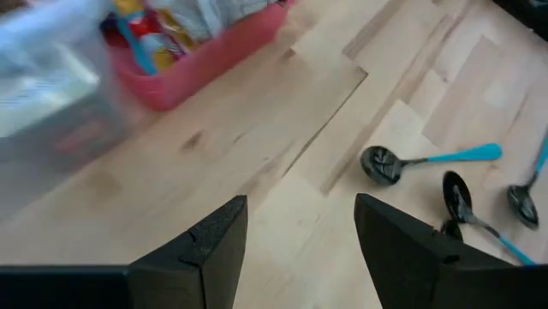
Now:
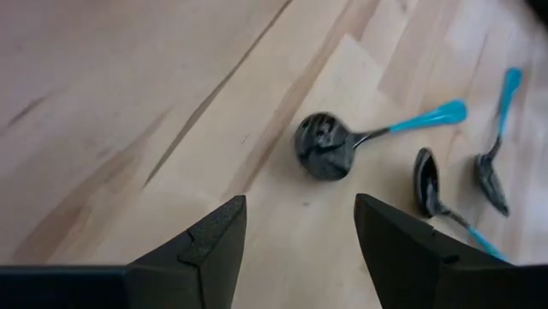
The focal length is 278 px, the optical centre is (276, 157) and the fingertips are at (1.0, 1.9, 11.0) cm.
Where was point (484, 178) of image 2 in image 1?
[516, 201]
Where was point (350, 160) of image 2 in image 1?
[397, 175]
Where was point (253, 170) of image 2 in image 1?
[337, 176]
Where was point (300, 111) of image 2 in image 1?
[366, 144]
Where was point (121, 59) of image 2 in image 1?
[275, 115]
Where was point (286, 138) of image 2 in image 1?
[357, 159]
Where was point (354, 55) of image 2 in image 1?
[403, 112]
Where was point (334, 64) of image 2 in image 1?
[389, 118]
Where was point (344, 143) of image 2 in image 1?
[393, 164]
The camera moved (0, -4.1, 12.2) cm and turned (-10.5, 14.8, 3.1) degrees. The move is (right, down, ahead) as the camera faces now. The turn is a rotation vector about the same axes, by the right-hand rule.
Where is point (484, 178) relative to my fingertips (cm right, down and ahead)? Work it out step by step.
Same point in image 1: (516, 201)
Lens distortion: small
Corrected for the turn = (516, 201) rotated by (10.5, -14.8, -3.1) degrees = (411, 137)
Parallax in x = 411 - 484 = -73 px
Pixels from centre = 411 - 276 = 135 px
Depth = (focal length × move right - pixels from centre × move ahead) / parallax = (278 × 0 - 135 × 12.2) / (-73) = (0 - 1647) / (-73) = -1647 / (-73) = 22.6 cm
Right of the camera ≈ 17.1 cm
Down from the camera ≈ 1.7 cm
Offset = (right, down, depth) - fingertips = (17.1, 1.7, 22.6) - (1.0, 1.9, 11.0) = (16.1, -0.2, 11.6) cm
Between the fingers? no
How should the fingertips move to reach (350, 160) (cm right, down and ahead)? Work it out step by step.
Same point in image 1: (397, 175)
Lens distortion: small
Corrected for the turn = (397, 175) rotated by (10.5, -14.8, -3.1) degrees = (318, 120)
Parallax in y = 120 - 160 = -40 px
Pixels from centre = 120 - 157 = -37 px
Depth = (focal length × move down - pixels from centre × move ahead) / parallax = (278 × (-4.1) - (-37) × 12.2) / (-40) = (-1139.8 - (-451.4)) / (-40) = -688.4 / (-40) = 17.2 cm
Right of the camera = (x - centre x) × depth / focal length = (350 - 276) × 17.2 / 278 = 4.6 cm
Down from the camera = (y - centre y) × depth / focal length = (160 - 157) × 17.2 / 278 = 0.2 cm
Offset = (right, down, depth) - fingertips = (4.6, 0.2, 17.2) - (1.0, 1.9, 11.0) = (3.6, -1.7, 6.2) cm
Between the fingers? no
